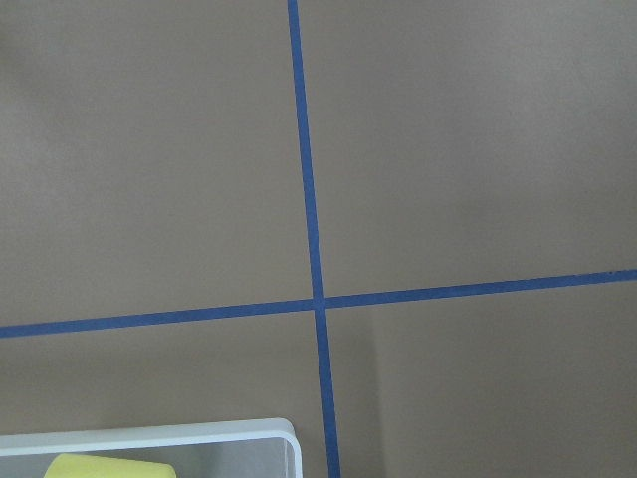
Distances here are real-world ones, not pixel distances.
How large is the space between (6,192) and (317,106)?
11.78 inches

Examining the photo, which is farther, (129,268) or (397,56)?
(397,56)

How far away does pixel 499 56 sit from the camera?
17.99 inches

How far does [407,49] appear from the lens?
1.500ft

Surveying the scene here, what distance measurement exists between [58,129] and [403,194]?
1.086 feet

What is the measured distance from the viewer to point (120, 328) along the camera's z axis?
40.3 centimetres

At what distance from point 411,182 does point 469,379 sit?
0.596ft

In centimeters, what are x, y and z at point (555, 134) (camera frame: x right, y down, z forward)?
(22.6, -10.2, 44.1)

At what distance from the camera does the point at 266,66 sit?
45.2 cm

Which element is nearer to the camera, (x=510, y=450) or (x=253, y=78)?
(x=510, y=450)

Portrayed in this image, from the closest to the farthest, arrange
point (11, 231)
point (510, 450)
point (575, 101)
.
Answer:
point (510, 450)
point (11, 231)
point (575, 101)

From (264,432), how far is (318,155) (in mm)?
248

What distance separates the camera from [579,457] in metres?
0.385

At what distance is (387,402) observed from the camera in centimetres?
39.3

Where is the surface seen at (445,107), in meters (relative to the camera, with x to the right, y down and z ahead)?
(0.122, -0.130, 0.446)

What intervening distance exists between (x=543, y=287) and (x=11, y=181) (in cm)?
49.5

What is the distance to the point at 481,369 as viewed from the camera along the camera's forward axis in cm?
39.9

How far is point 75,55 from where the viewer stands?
0.452m

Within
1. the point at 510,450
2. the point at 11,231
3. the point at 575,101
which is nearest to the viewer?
the point at 510,450

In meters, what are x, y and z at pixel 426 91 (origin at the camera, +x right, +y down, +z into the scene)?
(0.104, -0.146, 0.449)

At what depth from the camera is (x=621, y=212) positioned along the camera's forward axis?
16.81 inches

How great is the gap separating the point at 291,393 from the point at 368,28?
0.356 metres

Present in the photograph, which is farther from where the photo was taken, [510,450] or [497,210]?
[497,210]
